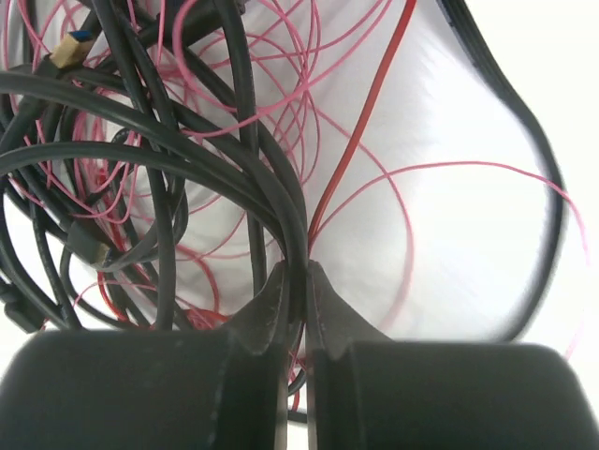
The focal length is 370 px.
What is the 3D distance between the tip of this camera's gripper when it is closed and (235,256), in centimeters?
7.1

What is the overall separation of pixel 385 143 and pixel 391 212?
35 mm

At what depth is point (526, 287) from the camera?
18.8 cm

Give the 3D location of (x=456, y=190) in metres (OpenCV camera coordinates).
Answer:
(0.075, -0.019, 0.175)

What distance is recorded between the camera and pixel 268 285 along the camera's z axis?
114 mm

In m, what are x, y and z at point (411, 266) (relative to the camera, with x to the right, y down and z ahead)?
(0.060, 0.020, 0.198)

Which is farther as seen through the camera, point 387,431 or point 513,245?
point 513,245

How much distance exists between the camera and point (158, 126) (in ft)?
0.39

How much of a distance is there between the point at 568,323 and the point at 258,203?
178 millimetres

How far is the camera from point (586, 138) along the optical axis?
153 mm

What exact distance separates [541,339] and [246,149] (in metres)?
0.19

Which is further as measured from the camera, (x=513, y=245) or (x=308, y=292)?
(x=513, y=245)

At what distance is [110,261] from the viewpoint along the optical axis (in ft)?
0.60

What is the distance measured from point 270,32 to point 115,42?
0.220 feet

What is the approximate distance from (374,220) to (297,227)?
71 mm

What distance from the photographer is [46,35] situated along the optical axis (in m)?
0.17

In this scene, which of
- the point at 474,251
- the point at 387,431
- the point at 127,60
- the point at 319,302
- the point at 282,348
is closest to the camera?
the point at 387,431

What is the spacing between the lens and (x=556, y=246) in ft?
0.58

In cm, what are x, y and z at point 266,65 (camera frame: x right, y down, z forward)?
(-1.6, -7.6, 16.9)

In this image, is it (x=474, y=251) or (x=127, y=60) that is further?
(x=474, y=251)

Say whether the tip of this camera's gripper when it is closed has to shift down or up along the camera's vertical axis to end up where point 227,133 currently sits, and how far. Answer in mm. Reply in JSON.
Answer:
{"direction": "up", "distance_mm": 51}

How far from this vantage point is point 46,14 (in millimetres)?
170

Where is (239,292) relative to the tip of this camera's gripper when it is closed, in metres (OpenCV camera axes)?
(-0.036, 0.020, 0.071)

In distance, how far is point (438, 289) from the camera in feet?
0.66

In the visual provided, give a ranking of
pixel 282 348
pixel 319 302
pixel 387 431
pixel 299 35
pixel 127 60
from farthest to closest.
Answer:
pixel 299 35
pixel 127 60
pixel 319 302
pixel 282 348
pixel 387 431

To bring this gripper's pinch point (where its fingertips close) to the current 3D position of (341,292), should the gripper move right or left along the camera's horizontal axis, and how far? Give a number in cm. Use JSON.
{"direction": "right", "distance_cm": 2.5}

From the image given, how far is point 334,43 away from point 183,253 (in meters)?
0.14
